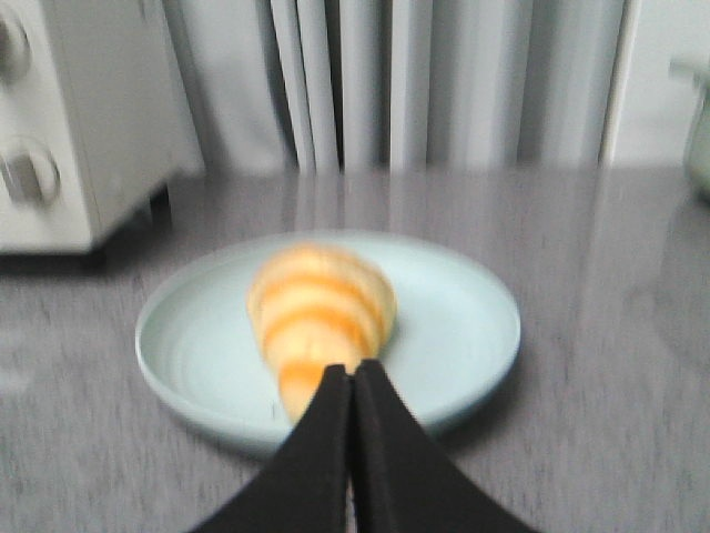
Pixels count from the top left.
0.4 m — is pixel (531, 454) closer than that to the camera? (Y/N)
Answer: Y.
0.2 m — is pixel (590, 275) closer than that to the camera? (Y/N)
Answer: N.
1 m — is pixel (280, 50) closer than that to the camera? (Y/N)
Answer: Y.
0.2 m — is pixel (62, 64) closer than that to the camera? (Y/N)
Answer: N.
